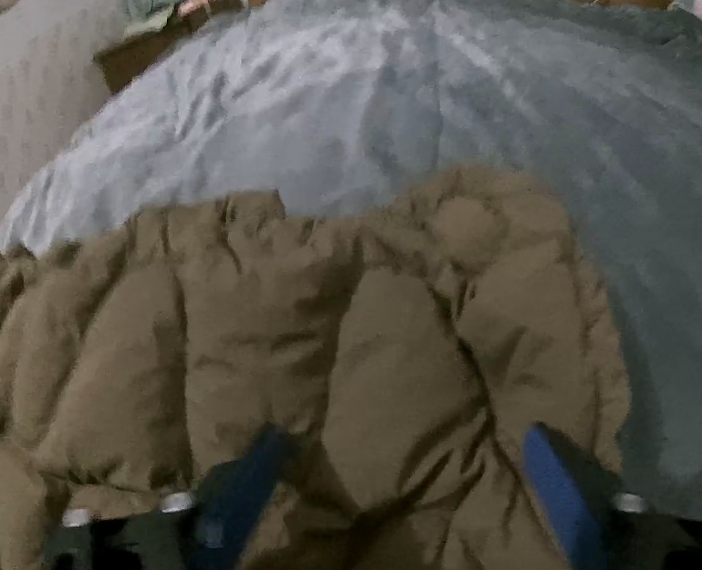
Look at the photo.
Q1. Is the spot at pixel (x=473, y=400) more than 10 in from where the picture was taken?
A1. no

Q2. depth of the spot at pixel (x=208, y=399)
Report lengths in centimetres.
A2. ~12.5 cm

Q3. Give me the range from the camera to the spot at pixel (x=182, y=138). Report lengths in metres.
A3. ~0.511 m

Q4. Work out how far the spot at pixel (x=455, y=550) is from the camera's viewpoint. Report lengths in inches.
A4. ~4.0 in

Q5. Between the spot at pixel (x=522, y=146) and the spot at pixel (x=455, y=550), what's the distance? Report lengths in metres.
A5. ~0.409 m

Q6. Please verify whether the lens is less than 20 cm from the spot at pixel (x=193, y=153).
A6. no

